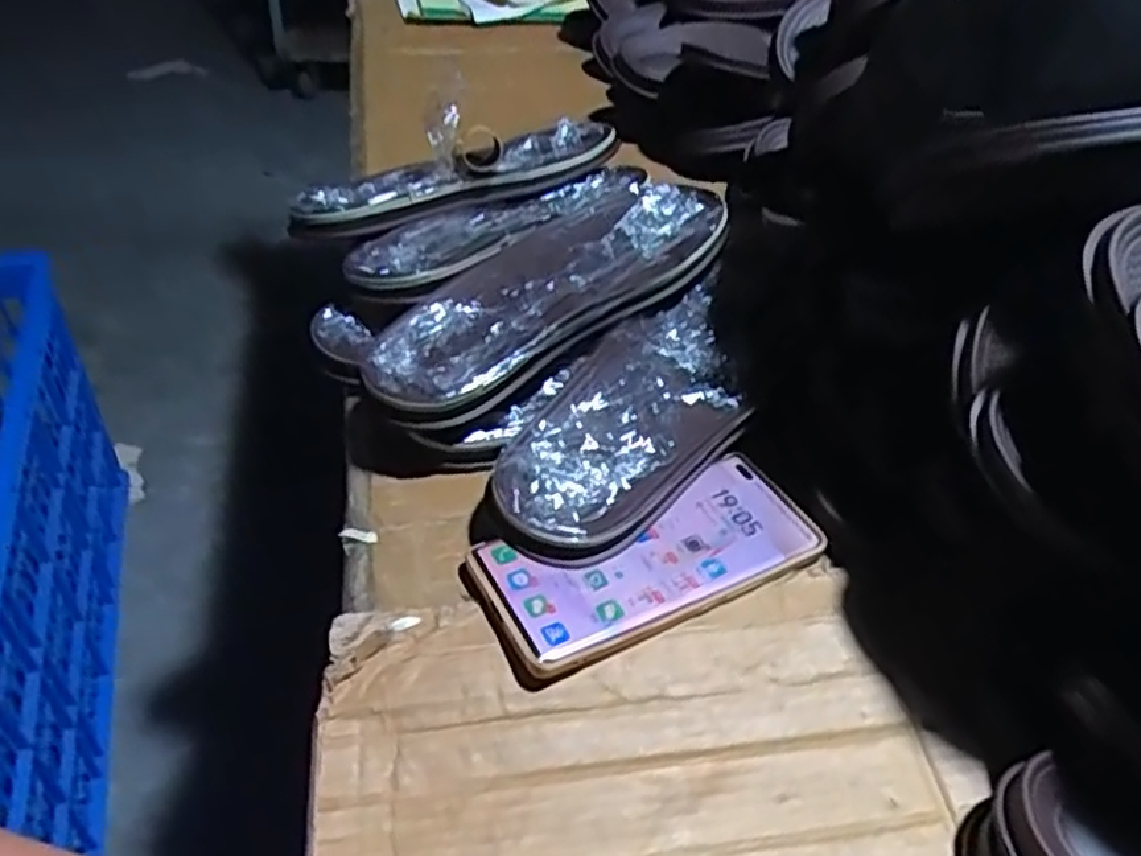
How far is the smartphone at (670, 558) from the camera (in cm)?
42.5
